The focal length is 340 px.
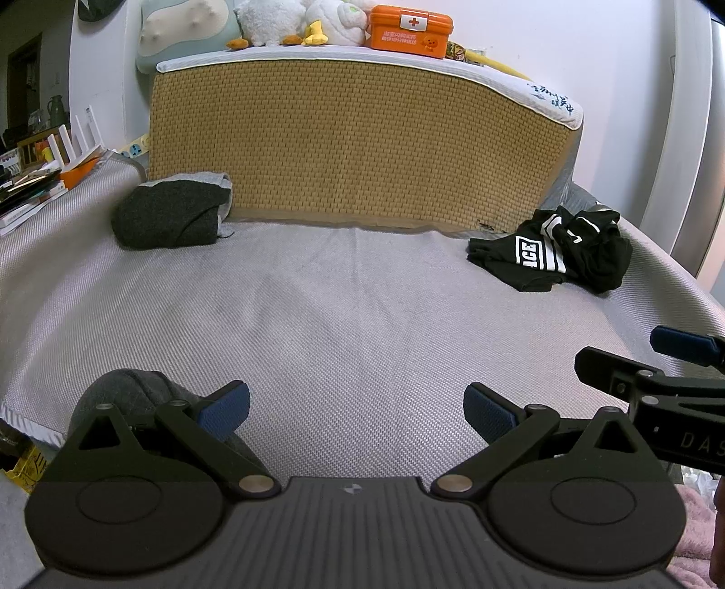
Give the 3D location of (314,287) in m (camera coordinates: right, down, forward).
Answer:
(-0.074, -0.042, 0.550)

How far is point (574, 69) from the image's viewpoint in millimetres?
735

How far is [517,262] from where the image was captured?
61.8 cm

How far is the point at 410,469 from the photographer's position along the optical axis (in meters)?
0.335

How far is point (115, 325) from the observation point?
430 millimetres

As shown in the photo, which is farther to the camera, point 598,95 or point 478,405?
point 598,95

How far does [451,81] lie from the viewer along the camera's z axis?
581mm

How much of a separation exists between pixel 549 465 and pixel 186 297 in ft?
1.764

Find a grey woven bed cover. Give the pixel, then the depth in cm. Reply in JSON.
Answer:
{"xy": [354, 317], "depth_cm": 50.7}

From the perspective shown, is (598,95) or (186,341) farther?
(598,95)

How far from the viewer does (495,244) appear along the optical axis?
66.3 cm

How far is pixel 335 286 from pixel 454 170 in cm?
38.9

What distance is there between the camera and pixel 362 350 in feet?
1.504

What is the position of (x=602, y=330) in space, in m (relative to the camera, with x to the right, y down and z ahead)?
(0.443, 0.031, 0.523)

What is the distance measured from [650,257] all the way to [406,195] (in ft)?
1.834

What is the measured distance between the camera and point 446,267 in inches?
24.98

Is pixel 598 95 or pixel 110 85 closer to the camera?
pixel 110 85

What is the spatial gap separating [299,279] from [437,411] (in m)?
0.308
